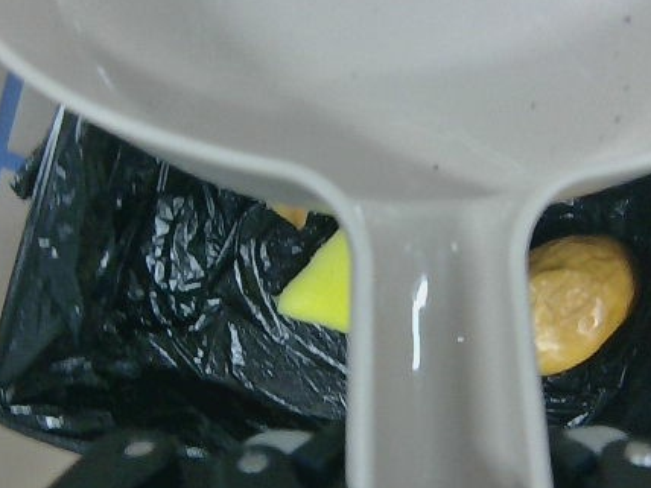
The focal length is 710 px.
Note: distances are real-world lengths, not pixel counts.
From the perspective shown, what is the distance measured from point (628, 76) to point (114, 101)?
0.446 ft

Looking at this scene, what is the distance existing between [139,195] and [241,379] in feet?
0.368

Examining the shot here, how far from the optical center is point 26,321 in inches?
14.69

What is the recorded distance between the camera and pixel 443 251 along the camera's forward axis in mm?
133

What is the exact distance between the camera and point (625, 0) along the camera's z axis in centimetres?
19.3

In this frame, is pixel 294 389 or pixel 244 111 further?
pixel 294 389

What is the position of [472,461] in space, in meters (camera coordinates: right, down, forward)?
(0.024, 0.036, 0.115)

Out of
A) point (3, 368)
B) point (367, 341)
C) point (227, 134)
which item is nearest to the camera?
point (367, 341)

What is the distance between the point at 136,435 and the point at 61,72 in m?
0.095

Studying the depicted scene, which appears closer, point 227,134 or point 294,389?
point 227,134

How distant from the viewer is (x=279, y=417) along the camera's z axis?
0.395 meters

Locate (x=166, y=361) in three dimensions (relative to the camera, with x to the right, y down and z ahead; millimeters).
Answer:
(-85, 63, 387)

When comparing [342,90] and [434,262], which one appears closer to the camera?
[434,262]

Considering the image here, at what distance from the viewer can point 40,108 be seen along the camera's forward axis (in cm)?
39.4

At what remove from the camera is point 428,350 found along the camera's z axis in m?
0.125

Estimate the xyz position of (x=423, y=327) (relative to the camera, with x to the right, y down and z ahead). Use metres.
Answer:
(0.018, 0.015, 0.127)

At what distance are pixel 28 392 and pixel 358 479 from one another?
31.7cm

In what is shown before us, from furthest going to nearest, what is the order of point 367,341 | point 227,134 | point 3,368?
point 3,368, point 227,134, point 367,341

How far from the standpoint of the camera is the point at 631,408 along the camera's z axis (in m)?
0.344

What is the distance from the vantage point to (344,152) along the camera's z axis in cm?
18.8

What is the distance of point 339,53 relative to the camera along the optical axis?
0.657ft

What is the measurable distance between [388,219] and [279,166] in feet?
0.077

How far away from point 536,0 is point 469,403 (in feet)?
0.415
